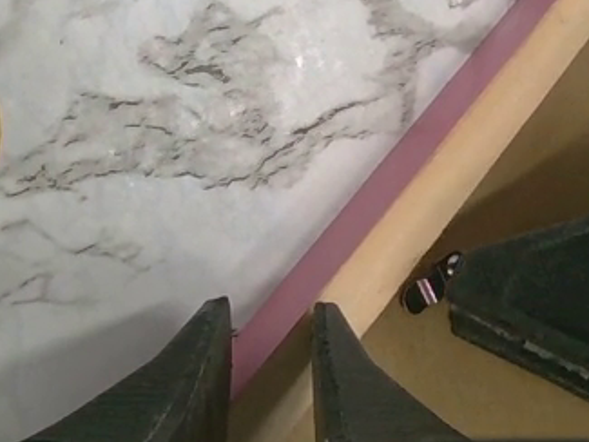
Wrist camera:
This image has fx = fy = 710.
Query: The spot at <287, 6> is how far from the camera? Answer in mm.
Result: 171
Query: Depth to the spot at <189, 163>, please. Answer in mm.
Result: 160
Query: How far is the spot at <109, 64> from me, looking through this camera? Answer in mm.
Result: 152
Query: Looking at this photo, what's the depth of the spot at <93, 178>? Answer in mm.
Result: 150
Query: Quick one: depth of the spot at <559, 238>? Answer in mm.
Result: 148
Query: Can you tell how far the spot at <463, 422> is from the camera? Answer in mm.
Result: 187
Query: 400 millimetres: is the spot at <586, 86> farther than that from the camera?
Result: no
